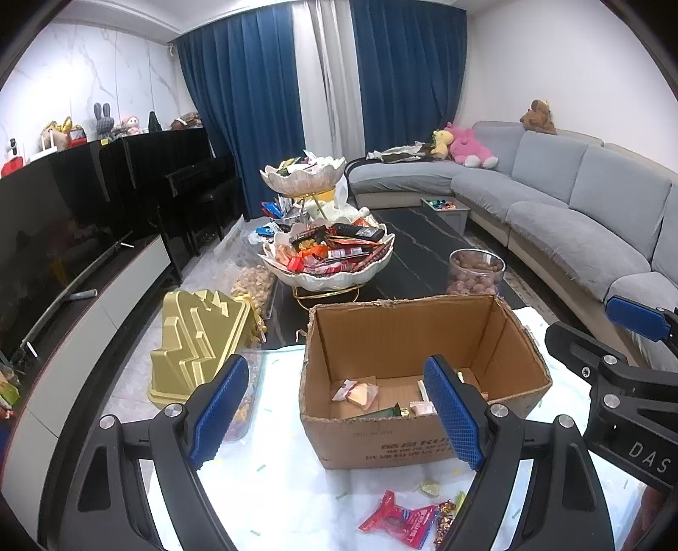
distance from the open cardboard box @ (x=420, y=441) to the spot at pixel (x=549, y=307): 1233 millimetres
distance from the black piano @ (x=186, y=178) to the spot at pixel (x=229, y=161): 936 millimetres
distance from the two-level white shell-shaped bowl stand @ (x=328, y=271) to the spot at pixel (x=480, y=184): 1382 millimetres
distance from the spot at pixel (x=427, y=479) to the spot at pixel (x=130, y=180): 1932 millimetres
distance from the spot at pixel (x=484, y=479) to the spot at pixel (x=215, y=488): 351 millimetres
